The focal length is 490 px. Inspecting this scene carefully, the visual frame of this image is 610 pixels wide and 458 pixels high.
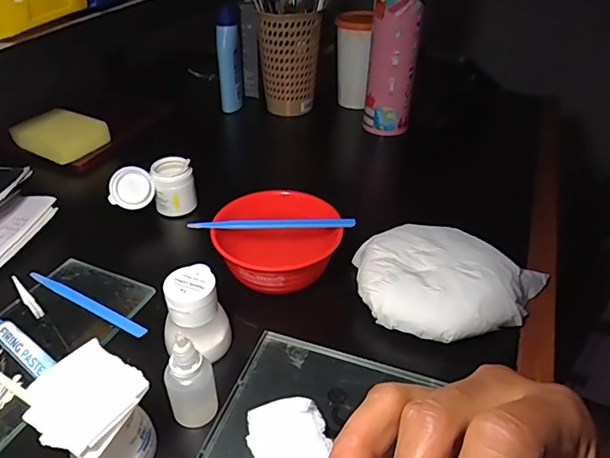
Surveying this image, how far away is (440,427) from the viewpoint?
0.180 m

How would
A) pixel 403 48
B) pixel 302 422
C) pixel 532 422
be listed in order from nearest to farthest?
pixel 532 422
pixel 302 422
pixel 403 48

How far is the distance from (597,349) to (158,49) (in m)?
1.096

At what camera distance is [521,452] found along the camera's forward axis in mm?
162

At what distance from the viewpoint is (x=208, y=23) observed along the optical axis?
78.3 centimetres

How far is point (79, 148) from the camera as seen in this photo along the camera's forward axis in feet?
1.976

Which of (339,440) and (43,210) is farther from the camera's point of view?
(43,210)

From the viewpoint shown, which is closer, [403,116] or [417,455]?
[417,455]

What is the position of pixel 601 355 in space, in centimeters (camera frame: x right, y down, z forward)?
(64.9, 27.7, 111.1)

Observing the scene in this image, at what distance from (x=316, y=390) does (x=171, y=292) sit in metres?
0.121

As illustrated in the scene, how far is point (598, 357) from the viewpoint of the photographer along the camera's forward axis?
1115 mm

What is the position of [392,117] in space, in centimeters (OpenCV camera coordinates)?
(11.5, -14.7, 65.1)

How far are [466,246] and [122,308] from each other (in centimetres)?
29.0

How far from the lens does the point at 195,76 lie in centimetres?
84.3

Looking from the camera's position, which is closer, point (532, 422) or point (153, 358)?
point (532, 422)

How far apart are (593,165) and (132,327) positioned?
3.346ft

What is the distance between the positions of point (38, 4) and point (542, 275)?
0.495 metres

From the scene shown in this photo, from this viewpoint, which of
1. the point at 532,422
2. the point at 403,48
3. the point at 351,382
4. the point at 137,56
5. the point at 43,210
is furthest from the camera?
the point at 137,56

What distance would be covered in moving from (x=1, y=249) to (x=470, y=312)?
414mm

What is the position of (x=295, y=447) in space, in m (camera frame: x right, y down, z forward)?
(-0.006, 0.131, 0.294)

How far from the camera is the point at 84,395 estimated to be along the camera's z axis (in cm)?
26.6

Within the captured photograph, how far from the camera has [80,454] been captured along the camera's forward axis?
245 millimetres

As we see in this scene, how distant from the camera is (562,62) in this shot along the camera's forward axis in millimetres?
765
